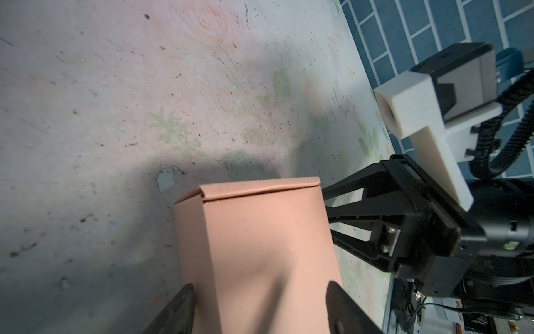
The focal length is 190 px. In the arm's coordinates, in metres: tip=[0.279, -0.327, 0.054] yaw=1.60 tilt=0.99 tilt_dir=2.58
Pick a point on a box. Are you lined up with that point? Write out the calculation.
Box: pixel (260, 245)
Spot straight below the gripper: (257, 291)
Error right in the image ≈ 0.002 m
Error up in the image ≈ 0.020 m
Image right, in the arm's axes = (cos(yaw), sin(yaw)) = (cos(1.60), sin(1.60)) = (-0.029, 1.000)
Image up, in the arm's axes = (-sin(yaw), cos(yaw)) = (-1.000, -0.029)
Move = error right * image right + error up * image up = 0.002 * (-0.029, 1.000) + 0.020 * (-1.000, -0.029) = (-0.020, 0.001) m
Target = tip + move = (0.279, -0.327) + (-0.020, 0.001) = (0.259, -0.326) m
Length of the move = sqrt((-0.020)^2 + 0.001^2) = 0.02002 m
Lined up (within 0.02 m)? 0.02002 >= 0.02, so no
